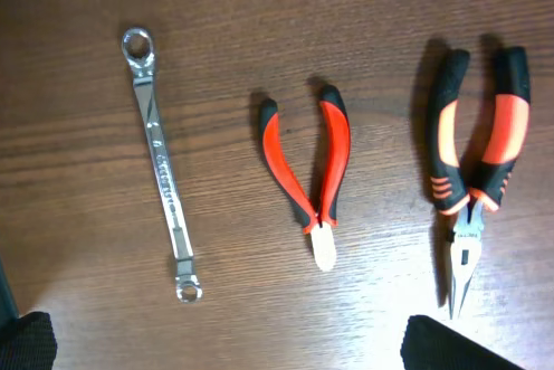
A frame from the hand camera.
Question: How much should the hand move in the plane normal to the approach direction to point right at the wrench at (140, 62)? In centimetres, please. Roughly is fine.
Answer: left: 5 centimetres and up: 6 centimetres

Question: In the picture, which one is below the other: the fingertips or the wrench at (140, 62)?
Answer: the fingertips

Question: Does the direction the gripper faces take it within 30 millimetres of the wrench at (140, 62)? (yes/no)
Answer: no

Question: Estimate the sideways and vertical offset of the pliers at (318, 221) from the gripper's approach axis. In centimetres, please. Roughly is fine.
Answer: right: 5 centimetres and down: 3 centimetres

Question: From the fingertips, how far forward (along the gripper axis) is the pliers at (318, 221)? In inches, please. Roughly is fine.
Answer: ~5 inches

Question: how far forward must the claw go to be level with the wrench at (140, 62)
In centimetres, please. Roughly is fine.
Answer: ~14 centimetres

